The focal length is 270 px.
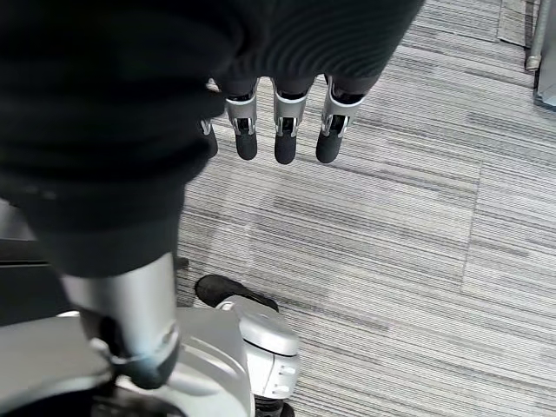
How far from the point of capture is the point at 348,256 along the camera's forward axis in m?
0.591

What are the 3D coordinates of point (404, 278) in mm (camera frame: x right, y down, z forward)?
(293, 119, 578)

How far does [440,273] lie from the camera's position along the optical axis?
0.576m

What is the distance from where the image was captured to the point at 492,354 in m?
0.547

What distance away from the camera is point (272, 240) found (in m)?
0.614

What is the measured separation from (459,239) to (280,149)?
56.9 cm

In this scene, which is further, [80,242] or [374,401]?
[374,401]

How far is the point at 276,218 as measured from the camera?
0.621 m

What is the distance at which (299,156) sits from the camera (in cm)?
63.6

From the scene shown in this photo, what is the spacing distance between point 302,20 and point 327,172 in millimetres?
591

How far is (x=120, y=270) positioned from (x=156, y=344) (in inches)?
2.29

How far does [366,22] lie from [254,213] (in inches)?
22.25

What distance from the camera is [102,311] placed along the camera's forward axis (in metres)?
0.090

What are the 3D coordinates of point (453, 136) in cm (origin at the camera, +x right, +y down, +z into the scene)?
(42.5, -19.1, 62.3)

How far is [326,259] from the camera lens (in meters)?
0.594

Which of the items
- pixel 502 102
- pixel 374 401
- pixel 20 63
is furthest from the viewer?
pixel 502 102

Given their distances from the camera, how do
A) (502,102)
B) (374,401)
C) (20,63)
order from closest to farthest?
(20,63), (374,401), (502,102)

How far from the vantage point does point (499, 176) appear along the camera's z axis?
0.601 meters

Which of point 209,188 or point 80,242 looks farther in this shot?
point 209,188

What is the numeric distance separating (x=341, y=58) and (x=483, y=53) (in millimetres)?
841

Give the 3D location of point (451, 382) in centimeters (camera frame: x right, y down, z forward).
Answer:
(36.9, 31.8, 54.4)

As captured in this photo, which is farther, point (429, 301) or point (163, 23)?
point (429, 301)

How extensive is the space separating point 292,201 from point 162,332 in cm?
52.9
